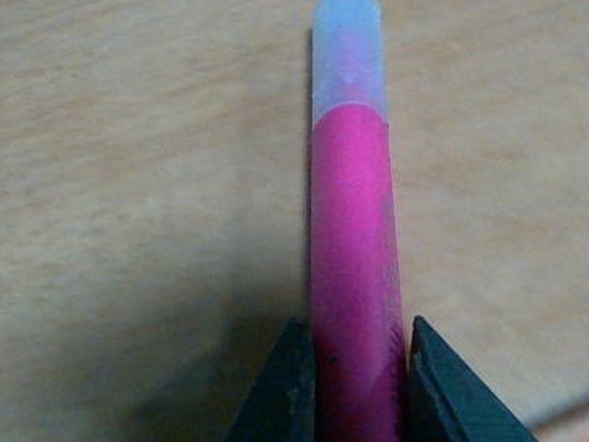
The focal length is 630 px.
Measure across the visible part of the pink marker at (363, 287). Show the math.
True size ~ 1.4 cm
Edge pixels: (311, 287), (399, 287)
Apparent size = 399 - 311 = 88 px
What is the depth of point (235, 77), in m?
0.154
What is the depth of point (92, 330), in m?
0.122
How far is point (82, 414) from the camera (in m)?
0.114
